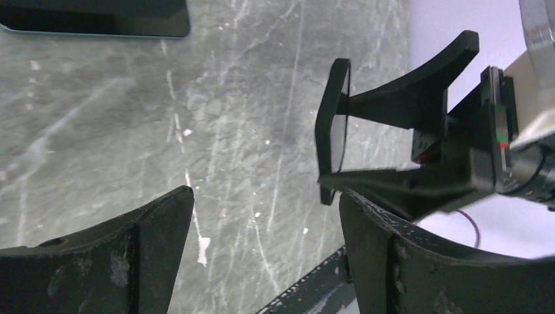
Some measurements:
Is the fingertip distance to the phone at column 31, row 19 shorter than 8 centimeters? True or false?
false
